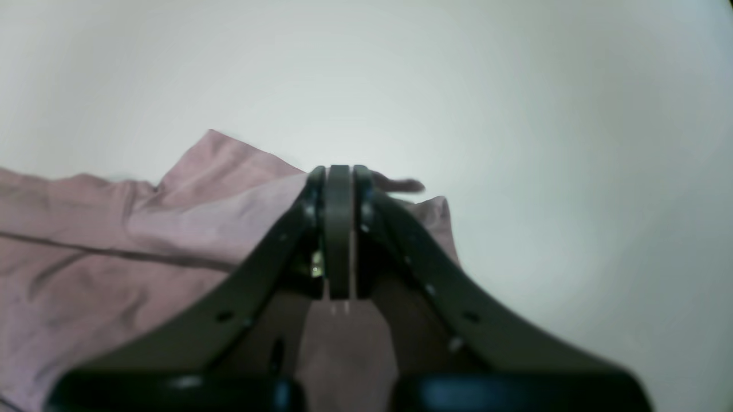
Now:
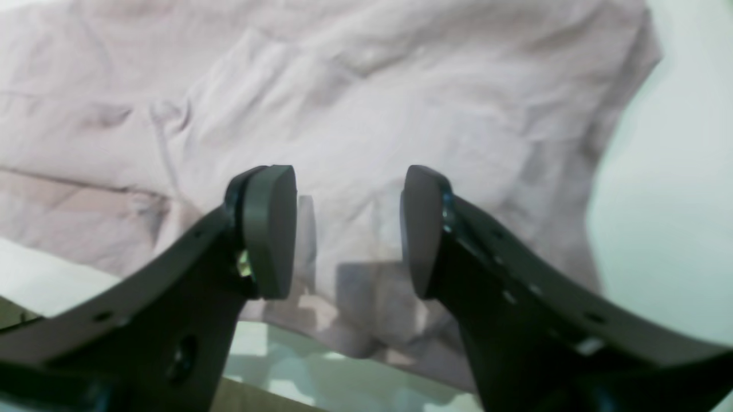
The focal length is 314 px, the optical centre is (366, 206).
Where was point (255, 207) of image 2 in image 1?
moved
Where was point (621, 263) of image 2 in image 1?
out of view
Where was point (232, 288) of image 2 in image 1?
on the gripper
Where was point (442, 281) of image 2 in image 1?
on the gripper
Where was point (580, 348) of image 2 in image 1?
on the gripper
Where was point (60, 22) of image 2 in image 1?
out of view
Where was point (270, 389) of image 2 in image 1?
out of view
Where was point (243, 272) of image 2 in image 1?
on the gripper
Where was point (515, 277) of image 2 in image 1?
on the gripper
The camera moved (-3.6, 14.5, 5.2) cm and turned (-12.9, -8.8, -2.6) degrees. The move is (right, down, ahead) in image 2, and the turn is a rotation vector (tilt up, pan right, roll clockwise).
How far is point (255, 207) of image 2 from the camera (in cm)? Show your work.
Same point in image 1: it moved, so can't triangulate
Depth by eye ≈ 8.1 cm
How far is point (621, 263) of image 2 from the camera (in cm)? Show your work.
Same point in image 1: out of view, so can't triangulate
Depth by eye ≈ 15.5 cm
